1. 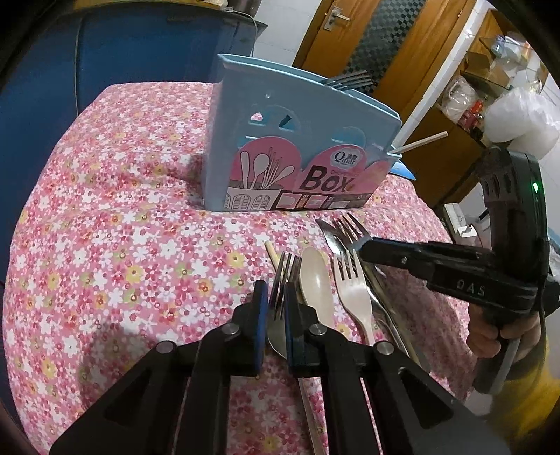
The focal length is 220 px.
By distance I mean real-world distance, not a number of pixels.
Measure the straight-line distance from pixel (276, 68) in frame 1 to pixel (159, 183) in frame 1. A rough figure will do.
14 centimetres
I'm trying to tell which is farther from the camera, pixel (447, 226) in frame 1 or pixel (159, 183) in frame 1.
pixel (447, 226) in frame 1
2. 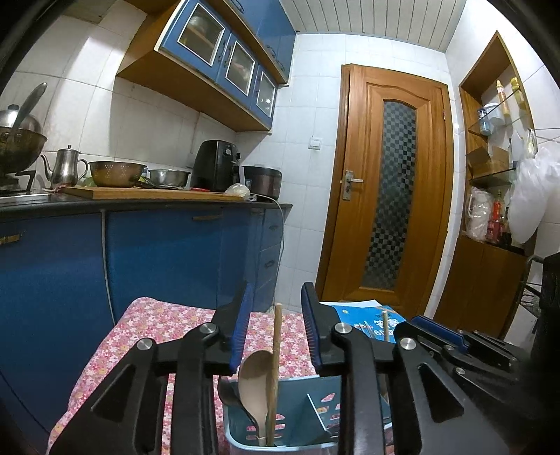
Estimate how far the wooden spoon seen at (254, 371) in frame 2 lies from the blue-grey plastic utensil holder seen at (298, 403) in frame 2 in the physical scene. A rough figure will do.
6 centimetres
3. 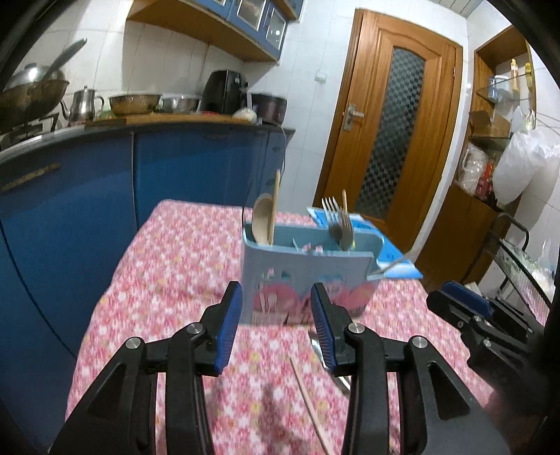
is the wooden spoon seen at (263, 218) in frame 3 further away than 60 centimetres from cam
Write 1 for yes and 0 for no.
0
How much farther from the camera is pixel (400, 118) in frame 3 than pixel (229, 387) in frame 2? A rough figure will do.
101 centimetres
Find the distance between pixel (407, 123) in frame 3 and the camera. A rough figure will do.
112 centimetres
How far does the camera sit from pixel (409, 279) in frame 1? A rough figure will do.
19 centimetres
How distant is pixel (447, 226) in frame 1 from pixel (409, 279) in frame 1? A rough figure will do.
43 centimetres
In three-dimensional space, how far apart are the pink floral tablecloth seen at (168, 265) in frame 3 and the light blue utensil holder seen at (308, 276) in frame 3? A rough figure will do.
21 centimetres
